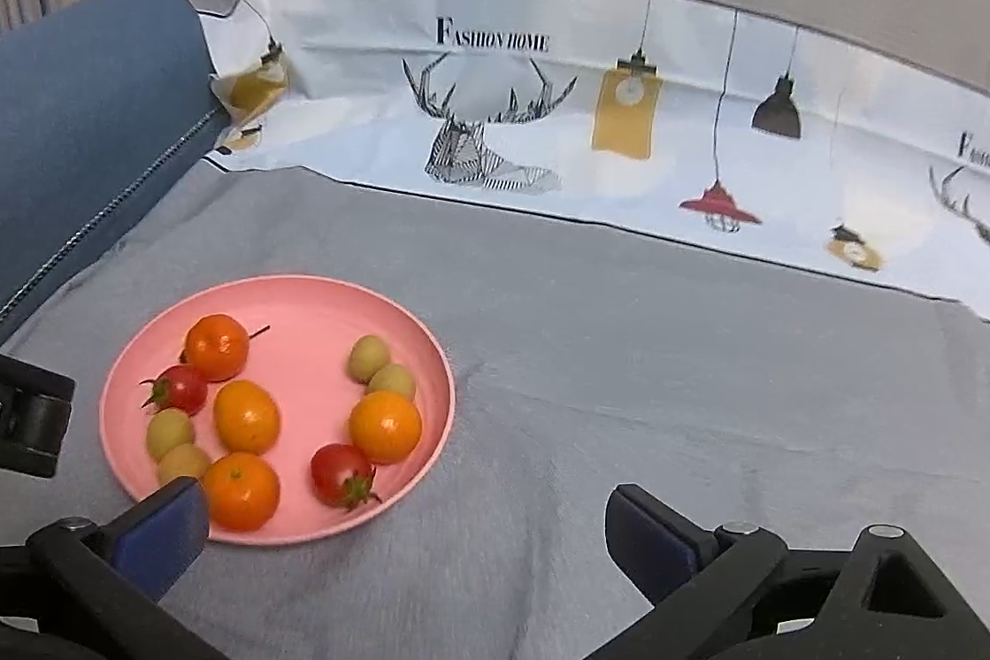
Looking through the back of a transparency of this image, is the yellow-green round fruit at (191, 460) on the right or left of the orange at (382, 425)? right
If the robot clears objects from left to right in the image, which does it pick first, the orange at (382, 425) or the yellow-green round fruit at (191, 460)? the yellow-green round fruit
